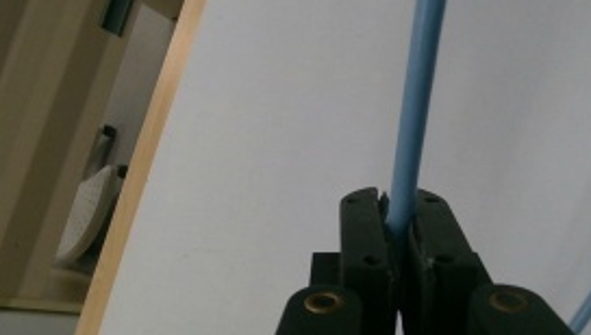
Input: Can you see whether the surface at (x=455, y=131) or the surface at (x=589, y=283) is farther from the camera? Use a full sentence.
Output: Between the surface at (x=455, y=131) and the surface at (x=589, y=283), the object deeper in the scene is the surface at (x=455, y=131).
Input: Where along the depth axis is the surface at (x=77, y=72), counting from the camera? Answer in centimetres. Use a full sentence.
Output: In camera coordinates, the surface at (x=77, y=72) has a depth of 138.8 cm.
Input: In three-dimensional space, how far apart are the surface at (x=77, y=72) and the surface at (x=589, y=283)? Answer in centimetres. Use a full sentence.
Output: Measured in 3D, the distance from the surface at (x=77, y=72) to the surface at (x=589, y=283) is 145.1 cm.
Input: Estimate depth: the surface at (x=40, y=279). Answer in centimetres. Use a full sentence.
Output: From the viewpoint of this photo, the surface at (x=40, y=279) is 131.1 cm away.
